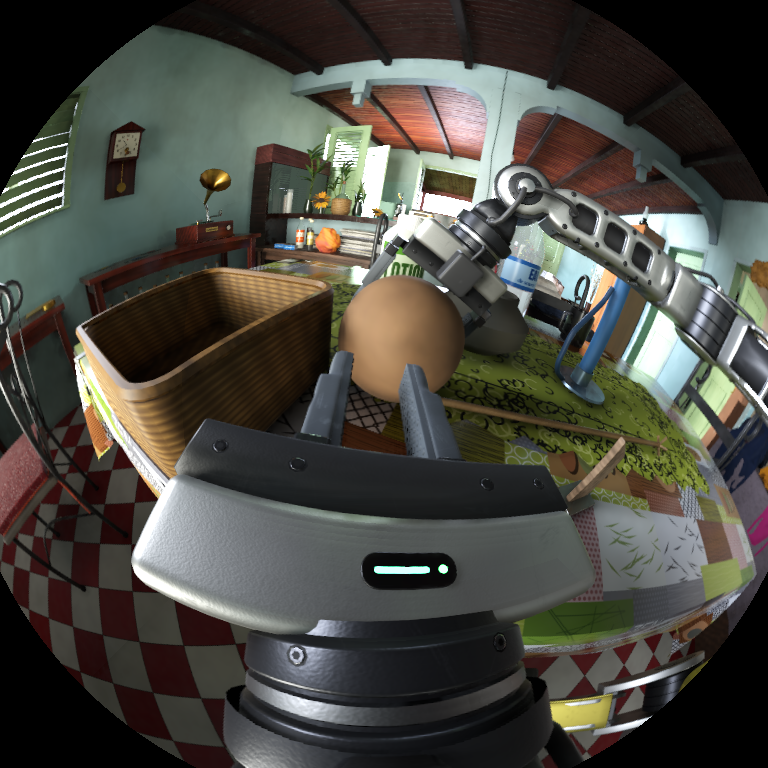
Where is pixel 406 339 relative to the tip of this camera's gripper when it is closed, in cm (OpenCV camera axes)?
(2.2, -2.9, 5.2)

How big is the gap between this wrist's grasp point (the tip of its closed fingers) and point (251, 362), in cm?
9.7

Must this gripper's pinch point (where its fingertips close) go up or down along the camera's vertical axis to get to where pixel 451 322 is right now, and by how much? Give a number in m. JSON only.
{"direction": "up", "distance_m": 0.048}

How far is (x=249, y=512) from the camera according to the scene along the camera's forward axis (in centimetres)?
4.2

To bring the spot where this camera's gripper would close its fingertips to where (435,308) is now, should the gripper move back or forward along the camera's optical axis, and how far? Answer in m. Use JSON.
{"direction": "forward", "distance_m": 0.059}

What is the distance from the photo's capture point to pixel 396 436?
24.7cm

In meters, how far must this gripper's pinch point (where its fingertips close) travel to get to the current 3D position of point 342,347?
0.096

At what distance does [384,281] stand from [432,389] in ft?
0.363

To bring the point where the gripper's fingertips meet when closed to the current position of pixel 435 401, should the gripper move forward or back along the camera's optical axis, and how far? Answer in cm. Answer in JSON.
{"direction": "back", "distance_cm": 3.3}

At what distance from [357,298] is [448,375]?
112 mm

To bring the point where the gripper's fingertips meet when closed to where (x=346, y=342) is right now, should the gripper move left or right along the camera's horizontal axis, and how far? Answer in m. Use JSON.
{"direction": "left", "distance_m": 0.030}

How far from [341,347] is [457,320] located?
0.367ft

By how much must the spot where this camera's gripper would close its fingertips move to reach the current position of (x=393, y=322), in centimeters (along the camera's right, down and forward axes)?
(1.2, -4.3, 5.2)

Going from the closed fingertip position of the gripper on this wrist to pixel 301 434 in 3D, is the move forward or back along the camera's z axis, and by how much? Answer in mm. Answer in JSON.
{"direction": "back", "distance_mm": 75}

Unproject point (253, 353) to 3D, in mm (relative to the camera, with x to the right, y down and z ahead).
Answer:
(-96, -23, 173)

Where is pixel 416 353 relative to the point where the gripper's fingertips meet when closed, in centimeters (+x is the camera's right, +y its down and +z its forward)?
(3.1, -1.8, 5.6)

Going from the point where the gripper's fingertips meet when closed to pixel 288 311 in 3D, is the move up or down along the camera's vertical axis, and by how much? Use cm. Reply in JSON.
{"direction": "up", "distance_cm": 5.3}

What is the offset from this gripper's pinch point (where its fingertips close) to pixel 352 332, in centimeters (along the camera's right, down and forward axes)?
(-2.3, -3.8, 6.9)

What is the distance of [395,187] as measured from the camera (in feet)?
13.389

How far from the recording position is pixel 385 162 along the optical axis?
2.885m
